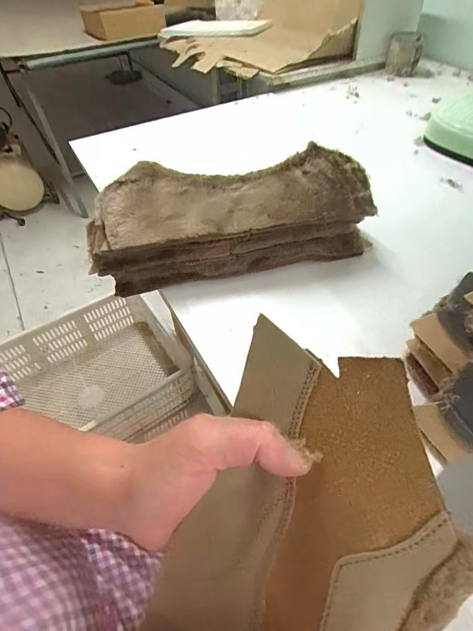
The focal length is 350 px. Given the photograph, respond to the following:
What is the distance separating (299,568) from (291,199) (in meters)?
0.39

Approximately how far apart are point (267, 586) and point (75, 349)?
1214 millimetres

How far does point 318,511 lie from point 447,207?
0.58 m

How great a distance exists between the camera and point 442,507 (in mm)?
152

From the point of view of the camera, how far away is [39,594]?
19.1 centimetres

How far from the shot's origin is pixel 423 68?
99.7 cm

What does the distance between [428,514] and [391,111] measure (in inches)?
34.11

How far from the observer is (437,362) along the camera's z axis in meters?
0.34

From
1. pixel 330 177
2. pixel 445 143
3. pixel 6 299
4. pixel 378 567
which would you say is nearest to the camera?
pixel 378 567

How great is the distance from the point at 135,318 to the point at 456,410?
45.92 inches

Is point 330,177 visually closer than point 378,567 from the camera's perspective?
No

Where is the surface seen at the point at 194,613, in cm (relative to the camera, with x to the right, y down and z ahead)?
(-2.2, 15.5, 18.3)

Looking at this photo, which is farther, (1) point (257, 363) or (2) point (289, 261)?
(2) point (289, 261)

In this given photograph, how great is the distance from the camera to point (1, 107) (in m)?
1.73

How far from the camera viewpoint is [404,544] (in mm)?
152

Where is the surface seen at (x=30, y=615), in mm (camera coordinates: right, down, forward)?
(-104, 152, 178)

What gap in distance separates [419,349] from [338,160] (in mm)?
276

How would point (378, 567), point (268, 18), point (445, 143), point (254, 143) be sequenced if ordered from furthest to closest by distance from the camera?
point (268, 18) → point (254, 143) → point (445, 143) → point (378, 567)

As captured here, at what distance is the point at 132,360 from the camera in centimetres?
123.8

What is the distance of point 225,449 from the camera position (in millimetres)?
168

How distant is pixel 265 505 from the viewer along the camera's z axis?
0.18 meters

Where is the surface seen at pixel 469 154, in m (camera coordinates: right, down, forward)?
(0.424, -0.292, 0.638)

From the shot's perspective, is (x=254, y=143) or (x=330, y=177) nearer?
(x=330, y=177)
